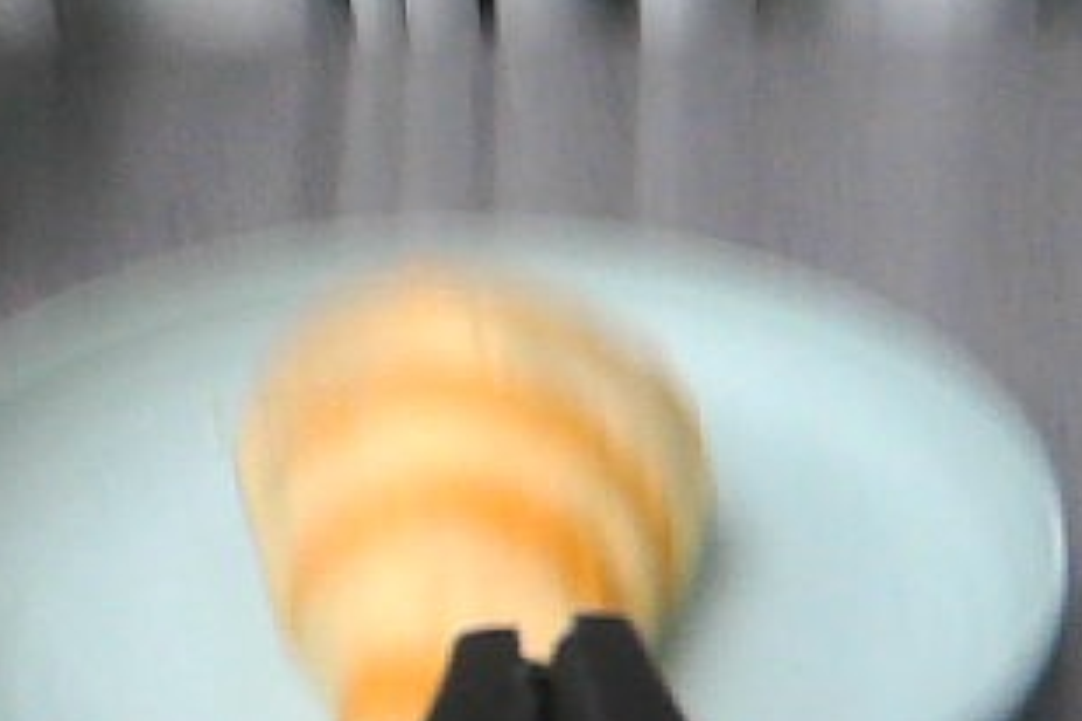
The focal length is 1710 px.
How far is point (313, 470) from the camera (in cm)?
27.6
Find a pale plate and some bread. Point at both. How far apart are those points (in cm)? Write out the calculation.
Pale plate: pixel (901, 481), depth ≈ 32.5 cm
Bread: pixel (470, 481), depth ≈ 26.3 cm
Difference across the image ≈ 7.9 cm
Depth difference = 32.5 − 26.3 = 6.2 cm
Total distance = √(difference across the image² + depth difference²) = √(7.9² + 6.2²) = 10.0 cm
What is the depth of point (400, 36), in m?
0.659
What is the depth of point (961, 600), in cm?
29.1
